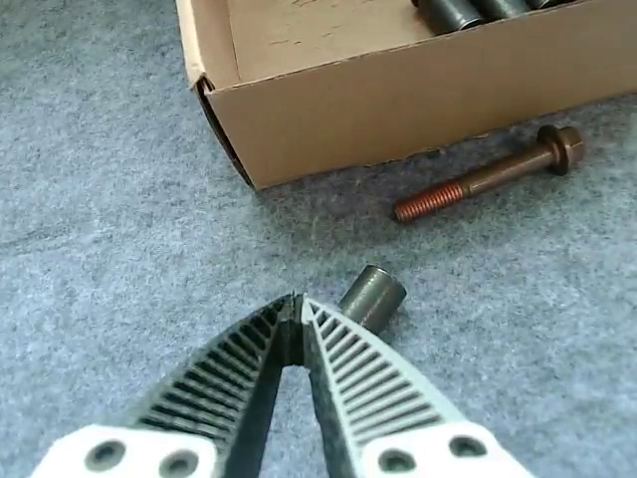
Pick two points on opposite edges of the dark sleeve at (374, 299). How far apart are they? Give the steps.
Real span: about 1.7 cm
Endpoints: (352, 284), (394, 312)
Span in the image = sqrt((394 - 352)^2 + (312 - 284)^2) = 50 px
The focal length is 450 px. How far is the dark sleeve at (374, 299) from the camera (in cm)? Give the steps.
Depth = focal length * real span / span in the image = 450 * 1.7 / 50 = 15.3 cm
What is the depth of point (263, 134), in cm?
16.0
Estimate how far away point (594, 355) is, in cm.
14.8
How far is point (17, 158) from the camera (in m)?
0.228
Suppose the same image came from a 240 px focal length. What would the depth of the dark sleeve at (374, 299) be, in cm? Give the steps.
Depth = focal length * real span / span in the image = 240 * 1.7 / 50 = 8.2 cm
